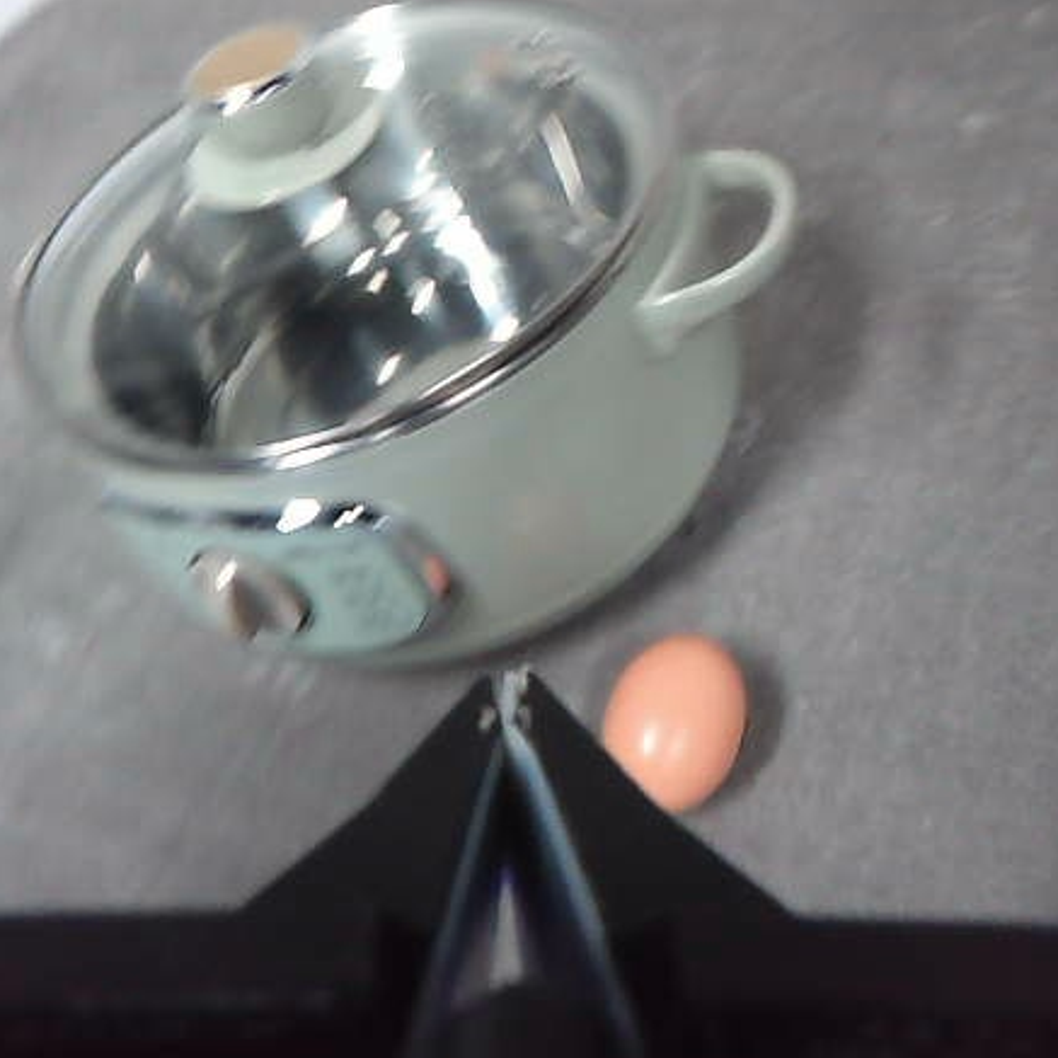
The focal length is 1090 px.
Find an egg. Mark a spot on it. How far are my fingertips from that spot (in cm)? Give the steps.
Where the fingertips would meet: pixel (507, 703), depth ≈ 13.4 cm
Egg: pixel (676, 717), depth ≈ 33.3 cm
Ahead = object depth - fingertip depth = 33.3 - 13.4 = 19.9 cm
Right of the fingertips ≈ 5.1 cm
Down from the fingertips ≈ 4.3 cm
Total distance = √(ahead² + right² + down²) = √(19.9² + 5.1² + 4.3²) = 21.0 cm
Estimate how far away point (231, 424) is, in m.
0.466
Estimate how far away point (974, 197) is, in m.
0.480
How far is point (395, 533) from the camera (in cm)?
32.2
